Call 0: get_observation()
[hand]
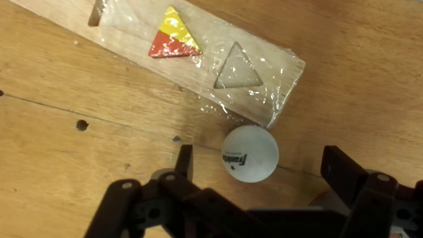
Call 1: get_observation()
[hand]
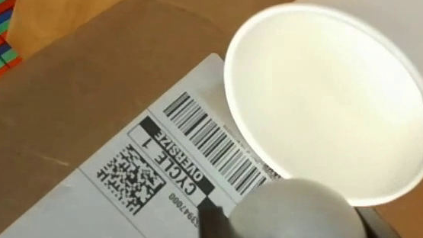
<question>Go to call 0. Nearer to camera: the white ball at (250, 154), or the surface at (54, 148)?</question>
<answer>white ball at (250, 154)</answer>
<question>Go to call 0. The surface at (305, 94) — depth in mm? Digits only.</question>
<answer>184</answer>
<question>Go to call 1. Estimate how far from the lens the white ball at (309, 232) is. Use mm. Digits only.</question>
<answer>140</answer>
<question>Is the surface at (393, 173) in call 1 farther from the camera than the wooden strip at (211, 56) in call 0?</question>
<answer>yes</answer>
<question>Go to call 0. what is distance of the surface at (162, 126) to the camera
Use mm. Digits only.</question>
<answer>192</answer>
